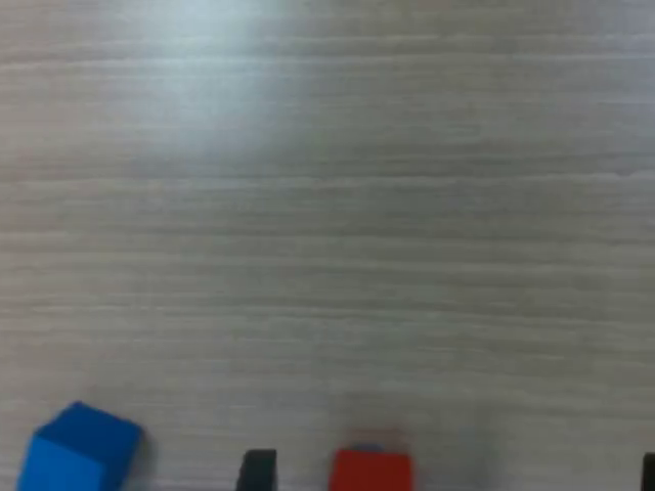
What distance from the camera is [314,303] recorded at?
0.201 m

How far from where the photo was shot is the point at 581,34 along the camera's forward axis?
0.586 feet

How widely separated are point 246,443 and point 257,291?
53mm

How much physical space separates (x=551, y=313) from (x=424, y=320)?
3.8 cm

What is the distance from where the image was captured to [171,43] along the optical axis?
0.631 feet

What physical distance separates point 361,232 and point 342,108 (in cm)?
3.8

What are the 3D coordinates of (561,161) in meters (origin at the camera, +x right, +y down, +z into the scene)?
(0.069, -0.025, 0.185)

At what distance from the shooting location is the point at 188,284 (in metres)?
0.205

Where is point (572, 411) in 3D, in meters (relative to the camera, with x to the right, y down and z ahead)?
(0.077, 0.051, 0.197)

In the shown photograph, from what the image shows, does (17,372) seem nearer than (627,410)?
No

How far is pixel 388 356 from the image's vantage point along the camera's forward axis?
7.90 inches

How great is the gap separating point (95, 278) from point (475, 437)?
0.134 m

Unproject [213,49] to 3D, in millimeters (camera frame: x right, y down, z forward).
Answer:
(-34, -60, 191)

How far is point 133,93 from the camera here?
0.644ft

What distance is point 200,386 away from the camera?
21.0 centimetres

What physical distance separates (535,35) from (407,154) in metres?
0.049

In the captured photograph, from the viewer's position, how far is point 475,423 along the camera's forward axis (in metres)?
0.201

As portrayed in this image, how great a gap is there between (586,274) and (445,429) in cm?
6.6

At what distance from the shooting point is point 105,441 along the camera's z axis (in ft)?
0.658

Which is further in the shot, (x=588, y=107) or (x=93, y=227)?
(x=93, y=227)

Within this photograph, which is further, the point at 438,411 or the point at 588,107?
the point at 438,411
